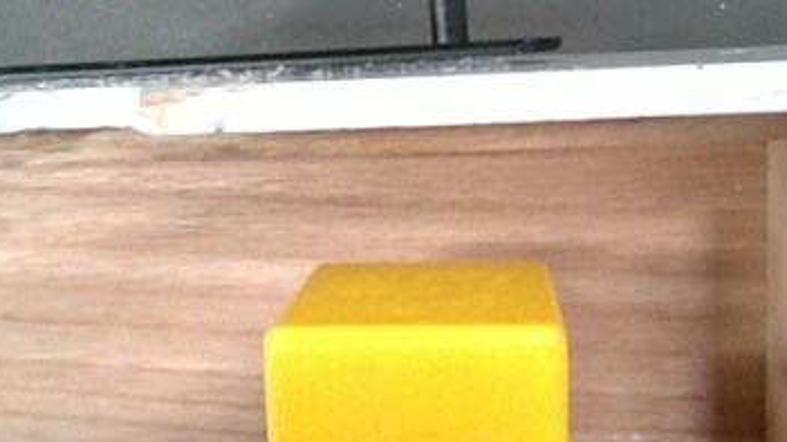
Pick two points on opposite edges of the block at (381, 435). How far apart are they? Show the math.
Actual span ≈ 4.7 cm
Edge pixels: (270, 437), (566, 433)
Span in pixels = √((566 - 270)² + (437 - 433)²) = 296 px
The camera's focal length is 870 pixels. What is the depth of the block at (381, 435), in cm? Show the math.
Depth = focal length · actual span / span in pixels = 870 · 4.7 / 296 = 13.8 cm
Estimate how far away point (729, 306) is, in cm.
22.9
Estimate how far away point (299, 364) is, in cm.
13.4
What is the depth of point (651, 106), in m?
0.153
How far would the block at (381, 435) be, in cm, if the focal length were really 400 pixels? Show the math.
Depth = focal length · actual span / span in pixels = 400 · 4.7 / 296 = 6.4 cm
